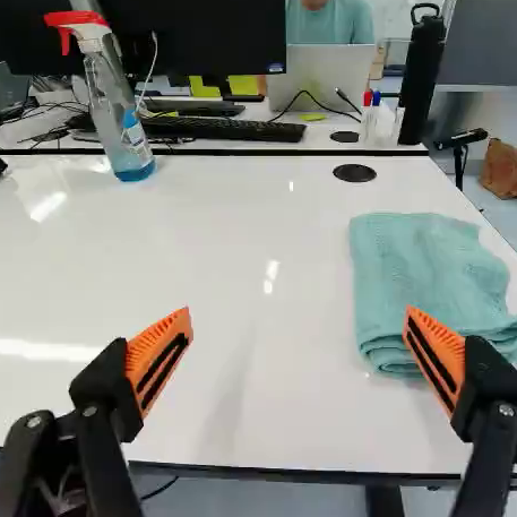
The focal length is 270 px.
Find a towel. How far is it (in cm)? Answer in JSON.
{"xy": [424, 281], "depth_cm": 29.3}
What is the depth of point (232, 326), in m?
0.275
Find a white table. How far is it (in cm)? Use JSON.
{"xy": [205, 313], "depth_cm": 28.7}
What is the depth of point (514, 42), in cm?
138.0
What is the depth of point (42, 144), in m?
0.657
